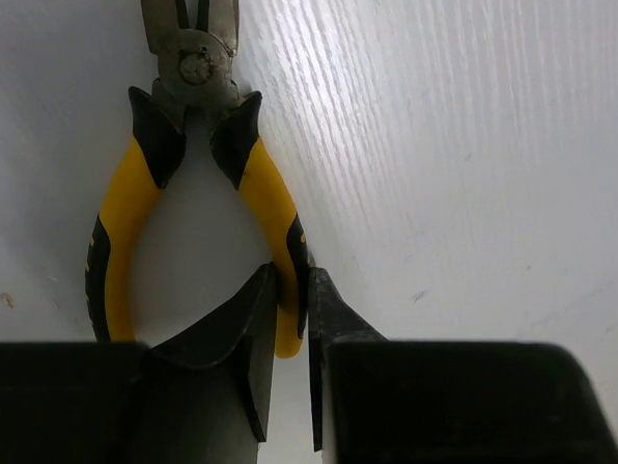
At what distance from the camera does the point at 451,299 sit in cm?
17.9

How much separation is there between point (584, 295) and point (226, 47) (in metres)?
0.20

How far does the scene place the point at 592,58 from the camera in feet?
0.47

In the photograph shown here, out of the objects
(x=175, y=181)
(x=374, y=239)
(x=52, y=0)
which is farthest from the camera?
(x=374, y=239)

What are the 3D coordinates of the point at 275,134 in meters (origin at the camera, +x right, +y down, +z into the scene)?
(-0.011, -0.031, 0.131)

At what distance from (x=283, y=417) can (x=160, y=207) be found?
11.6cm

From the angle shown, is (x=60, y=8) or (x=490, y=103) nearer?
(x=60, y=8)

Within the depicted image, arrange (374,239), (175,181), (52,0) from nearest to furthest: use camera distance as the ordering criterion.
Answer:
1. (52,0)
2. (175,181)
3. (374,239)

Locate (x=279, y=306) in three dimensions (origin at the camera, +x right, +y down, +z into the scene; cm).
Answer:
(-1.0, 2.6, 14.2)

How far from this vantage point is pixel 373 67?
5.05 inches

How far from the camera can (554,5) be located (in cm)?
13.2

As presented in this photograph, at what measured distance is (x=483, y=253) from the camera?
172 mm

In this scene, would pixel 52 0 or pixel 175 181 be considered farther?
pixel 175 181

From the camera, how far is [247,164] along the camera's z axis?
0.386ft

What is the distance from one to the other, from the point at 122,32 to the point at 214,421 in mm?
103

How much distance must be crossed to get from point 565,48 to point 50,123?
0.17 metres

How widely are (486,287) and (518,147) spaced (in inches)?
2.46

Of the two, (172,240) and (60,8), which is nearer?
(60,8)

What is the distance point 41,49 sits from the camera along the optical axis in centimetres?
10.8

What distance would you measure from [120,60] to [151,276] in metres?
0.07

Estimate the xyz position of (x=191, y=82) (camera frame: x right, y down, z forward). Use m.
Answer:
(-0.031, -0.039, 0.106)

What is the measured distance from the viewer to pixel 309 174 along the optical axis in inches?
5.48

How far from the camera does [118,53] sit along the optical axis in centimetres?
11.2
